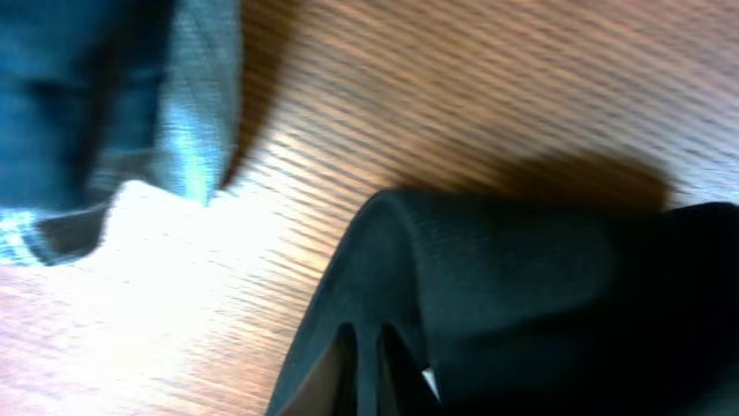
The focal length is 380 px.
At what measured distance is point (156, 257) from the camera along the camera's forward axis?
0.350ft

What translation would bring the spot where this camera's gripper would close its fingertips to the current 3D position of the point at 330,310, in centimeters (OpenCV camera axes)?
(-1.0, -0.6, 0.6)

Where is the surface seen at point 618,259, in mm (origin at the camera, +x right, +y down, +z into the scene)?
(59, 12, 88)

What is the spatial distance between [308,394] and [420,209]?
0.147 feet

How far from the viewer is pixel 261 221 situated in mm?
99

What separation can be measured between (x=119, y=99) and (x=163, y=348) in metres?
0.092

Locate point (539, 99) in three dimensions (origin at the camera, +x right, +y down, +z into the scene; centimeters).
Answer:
(3.6, -2.3, 8.0)

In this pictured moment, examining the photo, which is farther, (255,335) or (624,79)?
(255,335)

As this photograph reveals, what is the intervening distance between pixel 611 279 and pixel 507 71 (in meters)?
0.055

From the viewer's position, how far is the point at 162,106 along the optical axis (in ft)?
0.214

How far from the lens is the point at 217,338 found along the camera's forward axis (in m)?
0.118

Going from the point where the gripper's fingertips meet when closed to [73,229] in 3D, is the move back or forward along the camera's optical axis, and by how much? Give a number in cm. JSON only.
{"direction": "back", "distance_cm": 2.6}

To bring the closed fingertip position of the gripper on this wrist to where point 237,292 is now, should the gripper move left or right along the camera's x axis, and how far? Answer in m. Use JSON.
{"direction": "left", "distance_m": 0.038}

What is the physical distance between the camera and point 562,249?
0.287 ft

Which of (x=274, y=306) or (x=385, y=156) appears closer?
(x=385, y=156)

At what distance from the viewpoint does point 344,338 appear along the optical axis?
3.22 inches

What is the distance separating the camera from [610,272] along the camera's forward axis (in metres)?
0.088

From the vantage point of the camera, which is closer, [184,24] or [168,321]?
[184,24]

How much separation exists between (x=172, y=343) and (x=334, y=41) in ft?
0.348

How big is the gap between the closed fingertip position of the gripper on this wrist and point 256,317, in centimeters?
3.7

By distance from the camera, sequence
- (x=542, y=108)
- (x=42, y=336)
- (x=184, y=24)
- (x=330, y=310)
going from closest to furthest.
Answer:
(x=184, y=24) < (x=542, y=108) < (x=330, y=310) < (x=42, y=336)

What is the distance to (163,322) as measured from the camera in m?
0.117

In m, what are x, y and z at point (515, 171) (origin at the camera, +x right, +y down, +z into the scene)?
(0.034, -0.009, 0.087)

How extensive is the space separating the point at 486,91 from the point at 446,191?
0.024 metres

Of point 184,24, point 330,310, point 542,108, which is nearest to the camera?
point 184,24

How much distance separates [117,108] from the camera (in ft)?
0.201
